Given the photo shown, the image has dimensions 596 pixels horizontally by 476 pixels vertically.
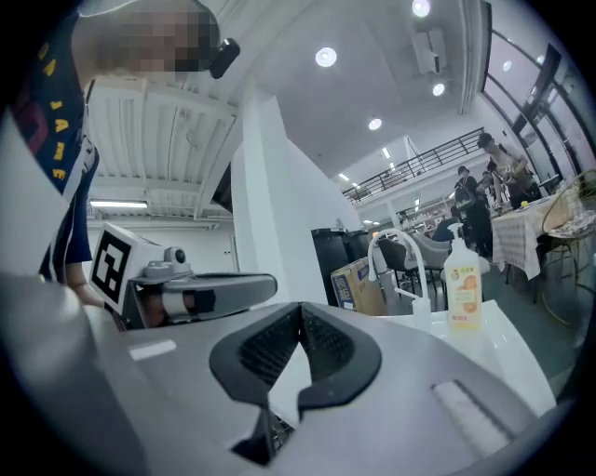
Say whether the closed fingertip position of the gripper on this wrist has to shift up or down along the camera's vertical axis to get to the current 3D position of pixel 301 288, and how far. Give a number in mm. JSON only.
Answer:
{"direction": "down", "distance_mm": 188}

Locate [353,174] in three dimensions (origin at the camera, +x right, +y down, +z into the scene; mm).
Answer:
(2294, -2609, 5666)

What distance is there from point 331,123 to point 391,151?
2918 mm

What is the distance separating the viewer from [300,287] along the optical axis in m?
0.595

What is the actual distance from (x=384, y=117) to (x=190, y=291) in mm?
6012

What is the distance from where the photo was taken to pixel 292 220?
681 millimetres

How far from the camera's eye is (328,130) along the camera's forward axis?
154.53 inches

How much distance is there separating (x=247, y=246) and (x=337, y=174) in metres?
5.417

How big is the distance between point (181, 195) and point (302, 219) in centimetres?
313.6

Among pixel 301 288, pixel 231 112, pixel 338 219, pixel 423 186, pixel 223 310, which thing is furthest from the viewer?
pixel 423 186

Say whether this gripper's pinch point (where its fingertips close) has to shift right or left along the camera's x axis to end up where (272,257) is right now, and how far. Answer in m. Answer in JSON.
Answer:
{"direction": "left", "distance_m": 0.119}

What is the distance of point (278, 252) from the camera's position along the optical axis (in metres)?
0.579

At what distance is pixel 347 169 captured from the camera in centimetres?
557.0

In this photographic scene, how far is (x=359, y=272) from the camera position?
0.982 meters

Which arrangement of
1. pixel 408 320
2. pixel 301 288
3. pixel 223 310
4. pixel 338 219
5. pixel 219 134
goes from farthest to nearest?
pixel 338 219
pixel 219 134
pixel 301 288
pixel 408 320
pixel 223 310

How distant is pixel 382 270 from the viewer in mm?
3128

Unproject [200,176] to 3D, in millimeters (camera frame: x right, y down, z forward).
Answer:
(-1795, -1040, 2113)

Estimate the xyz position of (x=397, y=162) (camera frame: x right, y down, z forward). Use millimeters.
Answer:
(3877, -2894, 4656)

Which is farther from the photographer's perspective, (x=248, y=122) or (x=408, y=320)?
(x=248, y=122)

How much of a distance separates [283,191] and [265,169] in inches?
5.64

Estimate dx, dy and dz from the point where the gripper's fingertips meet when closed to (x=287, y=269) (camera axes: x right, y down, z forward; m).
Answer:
(-0.049, 0.094, 0.470)

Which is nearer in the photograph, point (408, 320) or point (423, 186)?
point (408, 320)

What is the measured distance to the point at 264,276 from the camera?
0.415ft

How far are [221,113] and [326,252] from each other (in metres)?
1.772

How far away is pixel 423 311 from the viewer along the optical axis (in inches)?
11.92

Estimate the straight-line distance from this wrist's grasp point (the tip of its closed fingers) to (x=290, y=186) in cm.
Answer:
71.1

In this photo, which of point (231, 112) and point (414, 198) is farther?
point (414, 198)
